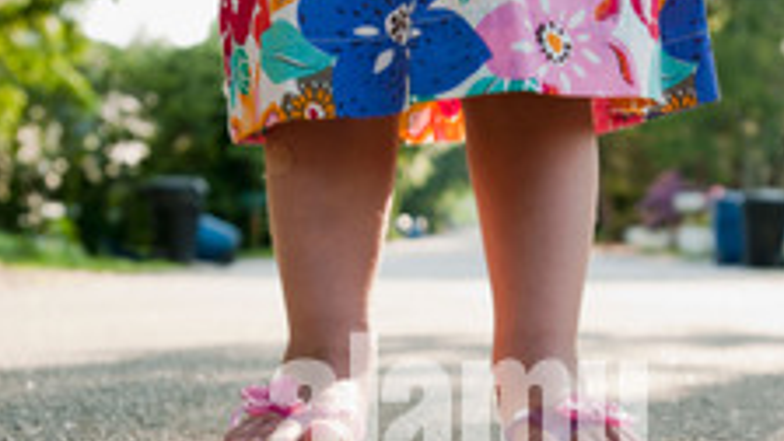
How far into the scene is the flip flop strap at (x=572, y=418), counting from the camera in millimeters? Roughly is fine. Spell it out. eight hundred ninety-seven millimetres
